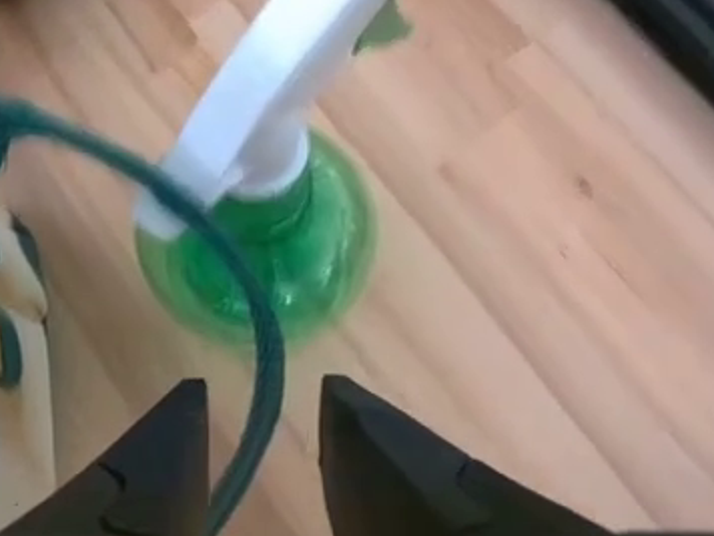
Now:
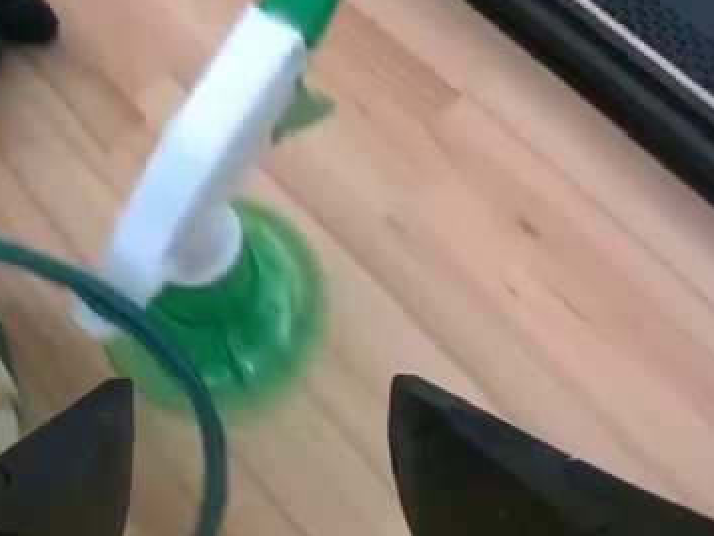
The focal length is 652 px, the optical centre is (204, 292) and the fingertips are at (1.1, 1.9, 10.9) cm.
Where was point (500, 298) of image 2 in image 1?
[548, 257]
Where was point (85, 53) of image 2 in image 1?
out of view
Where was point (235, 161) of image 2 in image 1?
[317, 66]
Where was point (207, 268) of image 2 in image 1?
[269, 183]
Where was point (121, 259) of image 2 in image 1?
[187, 159]
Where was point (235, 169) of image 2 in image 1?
[316, 76]
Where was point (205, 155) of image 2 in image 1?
[286, 57]
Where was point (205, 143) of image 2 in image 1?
[287, 44]
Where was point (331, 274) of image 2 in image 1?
[381, 214]
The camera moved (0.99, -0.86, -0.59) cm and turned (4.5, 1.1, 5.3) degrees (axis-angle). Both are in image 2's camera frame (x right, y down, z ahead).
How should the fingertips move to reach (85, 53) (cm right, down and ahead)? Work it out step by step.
In image 1: out of view, so can't triangulate
Depth ≈ 32.8 cm
Right of the camera = (x − centre x) × depth ÷ focal length = (85 − 204) × 32.8 ÷ 652 = -6.0 cm
Down from the camera = (y − centre y) × depth ÷ focal length = (53 − 292) × 32.8 ÷ 652 = -12.0 cm
Offset = (right, down, depth) − fingertips = (-6.0, -12.0, 32.8) − (1.1, 1.9, 10.9) = (-7.1, -13.9, 21.9) cm
Is that point where the fingertips would close? no
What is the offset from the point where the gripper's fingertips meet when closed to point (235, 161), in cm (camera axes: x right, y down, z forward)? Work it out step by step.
In image 1: (317, 66)
Lens distortion: small
Without the rotation = (317, 66) rotated by (-4.5, -1.1, -5.3) degrees = (283, 114)
Parallax in x = 283 − 235 = 48 px
Pixels from centre = 283 − 204 = 79 px
Depth = (focal length × move right − pixels from centre × move ahead) ÷ parallax = (652 × 0.99 − 79 × (-0.59)) ÷ 48 = (645.48 − (-46.61)) ÷ 48 = 692.09 ÷ 48 = 14.4 cm
Right of the camera = (x − centre x) × depth ÷ focal length = (235 − 204) × 14.4 ÷ 652 = 0.7 cm
Down from the camera = (y − centre y) × depth ÷ focal length = (161 − 292) × 14.4 ÷ 652 = -2.9 cm
Offset = (right, down, depth) − fingertips = (0.7, -2.9, 14.4) − (1.1, 1.9, 10.9) = (-0.4, -4.8, 3.5) cm
Is that point where the fingertips would close? no
